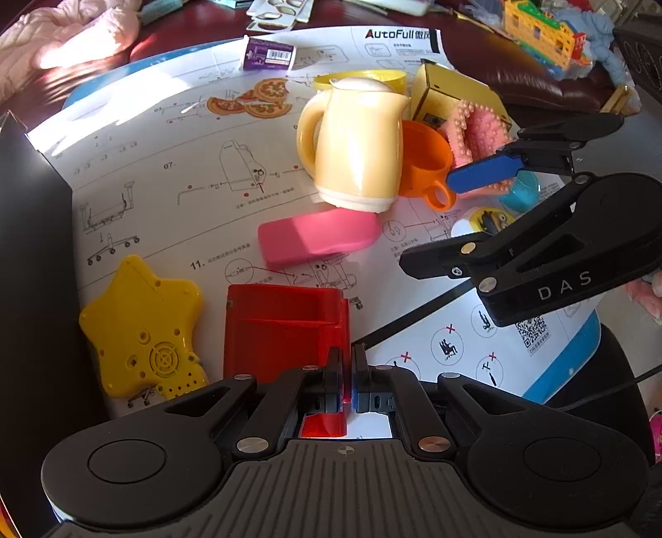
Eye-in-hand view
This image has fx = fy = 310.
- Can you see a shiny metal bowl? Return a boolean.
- False
- Nearer to camera: the surface at 267,402, or the surface at 250,228? Tell me briefly.
- Closer: the surface at 267,402
- If I'm looking through this camera, how far away is the surface at 277,182? Answer in a sentence.
- The surface at 277,182 sits about 10.0 inches away.
- Distance of the red plastic box from camera < 10 inches? Return a boolean.
- True
